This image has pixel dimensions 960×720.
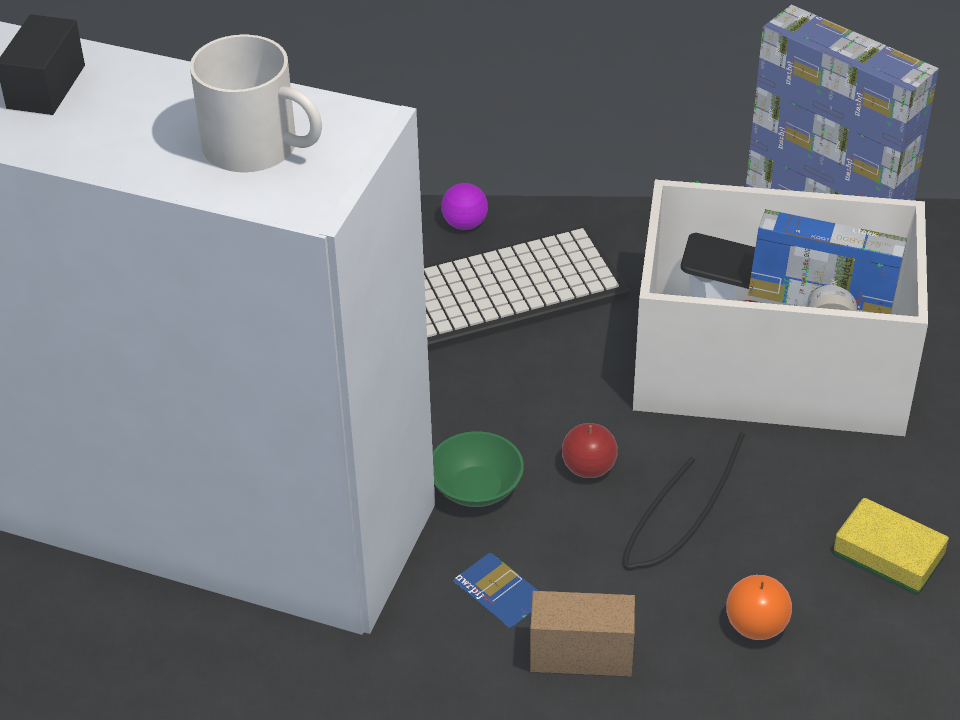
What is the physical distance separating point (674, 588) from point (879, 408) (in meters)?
0.322

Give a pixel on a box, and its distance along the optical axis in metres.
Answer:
(824, 260), 2.026 metres

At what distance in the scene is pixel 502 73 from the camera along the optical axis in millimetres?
3625

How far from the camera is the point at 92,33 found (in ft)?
12.270

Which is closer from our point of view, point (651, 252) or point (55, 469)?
point (55, 469)

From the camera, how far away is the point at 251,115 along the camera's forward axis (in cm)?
157.4

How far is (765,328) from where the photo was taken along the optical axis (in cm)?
202.0

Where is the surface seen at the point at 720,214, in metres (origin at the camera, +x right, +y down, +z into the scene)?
(0.273, -0.165, 2.166)

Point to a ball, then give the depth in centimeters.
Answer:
[464,206], 232.0 centimeters

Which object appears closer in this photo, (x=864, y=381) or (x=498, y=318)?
(x=864, y=381)

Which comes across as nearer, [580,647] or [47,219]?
[47,219]

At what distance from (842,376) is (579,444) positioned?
294mm

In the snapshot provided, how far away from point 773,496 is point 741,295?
303 mm

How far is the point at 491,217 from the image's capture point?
237.7 cm

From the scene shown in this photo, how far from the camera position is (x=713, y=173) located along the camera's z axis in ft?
11.159

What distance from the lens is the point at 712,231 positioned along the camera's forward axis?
86.04 inches

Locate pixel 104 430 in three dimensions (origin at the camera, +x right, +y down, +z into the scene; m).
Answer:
(-0.361, 0.068, 1.836)

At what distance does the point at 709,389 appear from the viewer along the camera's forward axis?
6.873 ft

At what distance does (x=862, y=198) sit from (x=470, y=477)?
0.538 m
